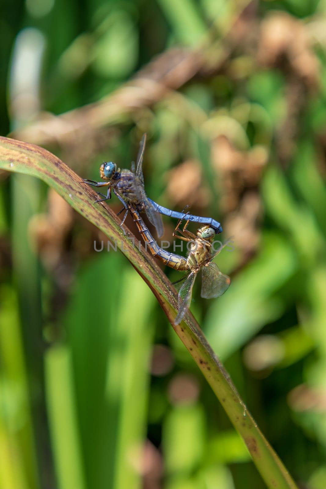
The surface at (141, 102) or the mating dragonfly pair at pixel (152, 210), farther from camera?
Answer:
The surface at (141, 102).
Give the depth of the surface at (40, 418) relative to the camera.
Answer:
25.9 cm.
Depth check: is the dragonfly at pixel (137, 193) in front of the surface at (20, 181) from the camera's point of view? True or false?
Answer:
True.
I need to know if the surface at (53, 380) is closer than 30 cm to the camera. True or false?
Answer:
True.
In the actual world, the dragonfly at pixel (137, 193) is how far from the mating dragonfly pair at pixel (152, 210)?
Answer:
0.8 cm.
